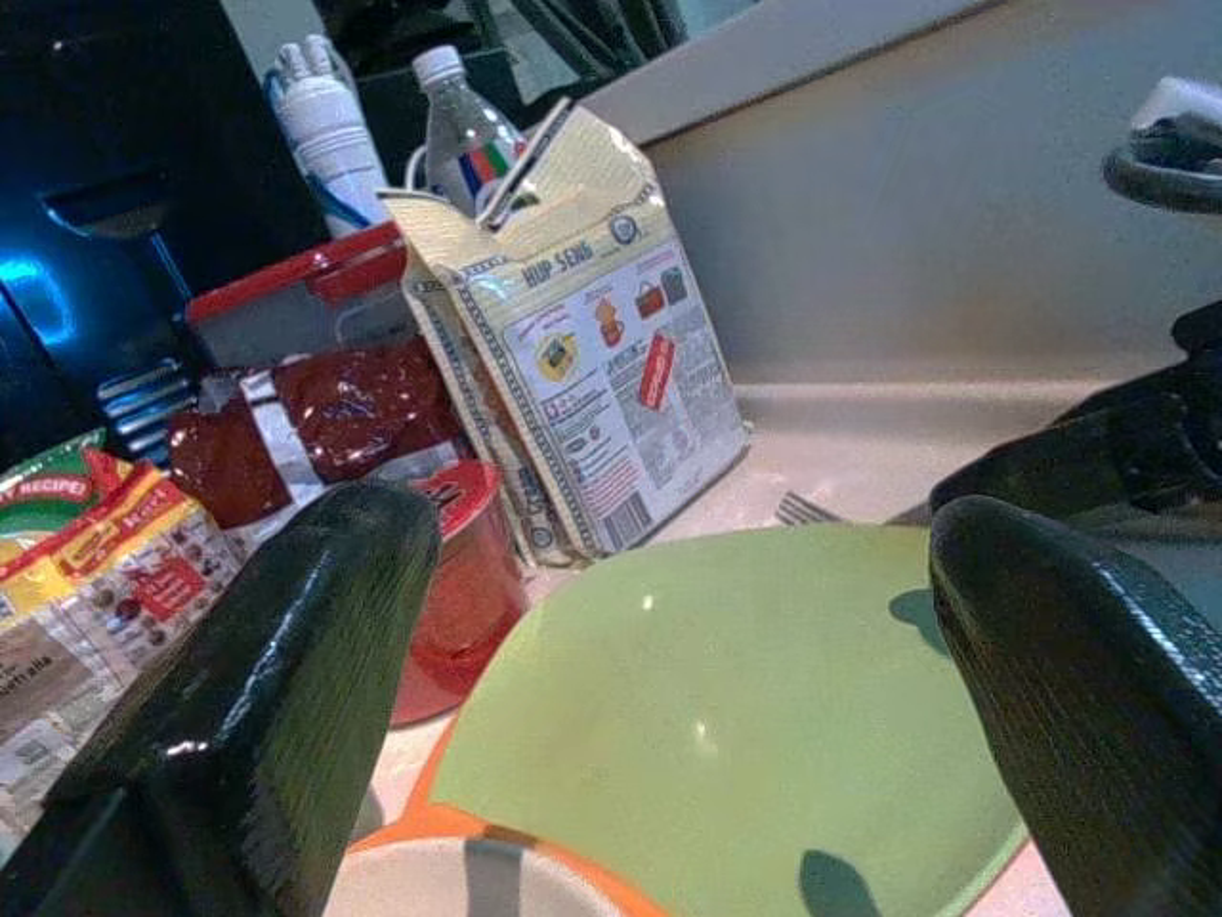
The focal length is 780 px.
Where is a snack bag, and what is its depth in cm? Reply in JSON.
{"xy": [579, 306], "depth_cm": 40.5}
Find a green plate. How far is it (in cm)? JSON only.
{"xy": [732, 717], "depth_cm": 28.0}
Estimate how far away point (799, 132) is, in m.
0.389
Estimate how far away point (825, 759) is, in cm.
24.4
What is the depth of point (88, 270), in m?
0.478
